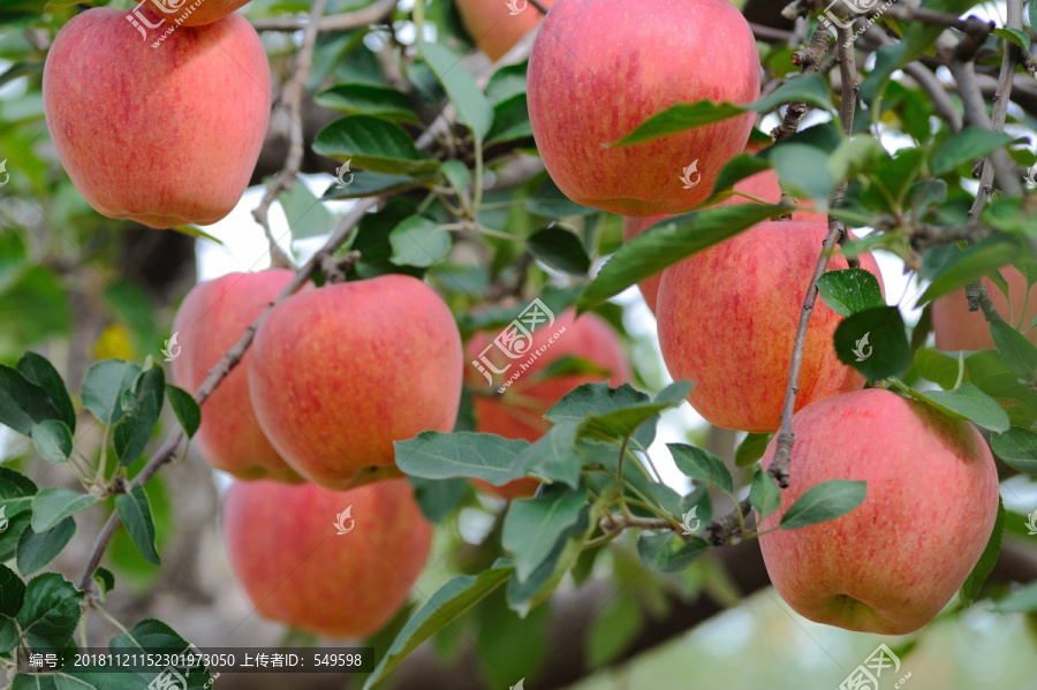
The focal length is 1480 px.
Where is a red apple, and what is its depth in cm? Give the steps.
Position in the image: (893, 515)
Edge pixels: (838, 626), (925, 407)
Apparent size = sqrt((925 - 838)**2 + (626 - 407)**2) = 236 px
Real size ~ 8.6 cm
Distance from the camera = focal length * real size / apparent size = 1480 * 8.6 / 236 = 53.9 cm
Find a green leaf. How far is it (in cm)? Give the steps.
Position in the image: (727, 110)
Edge pixels: (612, 144), (829, 89)
Apparent size = sqrt((829 - 612)**2 + (144 - 89)**2) = 224 px
Real size ~ 7.3 cm
Distance from the camera = focal length * real size / apparent size = 1480 * 7.3 / 224 = 48.2 cm
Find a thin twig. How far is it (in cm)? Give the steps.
Position in the image: (819, 270)
Edge pixels: (778, 484), (847, 31)
Apparent size = sqrt((847 - 778)**2 + (484 - 31)**2) = 458 px
Real size ~ 16.5 cm
Distance from the camera = focal length * real size / apparent size = 1480 * 16.5 / 458 = 53.3 cm
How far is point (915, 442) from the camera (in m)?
0.536
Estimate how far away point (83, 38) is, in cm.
62.1
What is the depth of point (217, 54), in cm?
62.3
